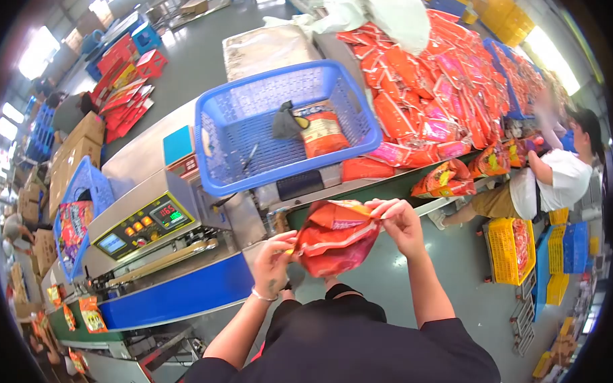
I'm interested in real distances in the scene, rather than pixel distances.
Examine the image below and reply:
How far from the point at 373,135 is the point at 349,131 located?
20.1 cm

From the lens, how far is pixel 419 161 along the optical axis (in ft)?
2.284

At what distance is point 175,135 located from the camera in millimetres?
716

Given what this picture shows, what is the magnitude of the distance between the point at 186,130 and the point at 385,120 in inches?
31.73

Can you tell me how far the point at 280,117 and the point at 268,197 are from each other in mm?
318

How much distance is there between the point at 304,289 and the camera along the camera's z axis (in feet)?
4.585

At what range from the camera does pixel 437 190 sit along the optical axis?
57.7 cm

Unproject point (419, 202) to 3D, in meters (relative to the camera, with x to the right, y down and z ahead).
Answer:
(0.418, 0.037, 0.684)

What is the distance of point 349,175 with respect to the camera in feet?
2.461

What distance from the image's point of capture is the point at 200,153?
1.868 feet

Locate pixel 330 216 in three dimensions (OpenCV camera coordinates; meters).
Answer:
(0.047, 0.049, 0.400)

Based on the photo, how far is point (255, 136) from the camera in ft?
2.674

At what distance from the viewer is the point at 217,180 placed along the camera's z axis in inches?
24.37

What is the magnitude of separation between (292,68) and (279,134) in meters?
0.262

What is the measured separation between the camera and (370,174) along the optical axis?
2.388ft

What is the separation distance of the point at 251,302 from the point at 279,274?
0.298ft

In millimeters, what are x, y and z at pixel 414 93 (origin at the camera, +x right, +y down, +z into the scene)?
(451, -412, 706)

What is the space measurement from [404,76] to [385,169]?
1.249 ft
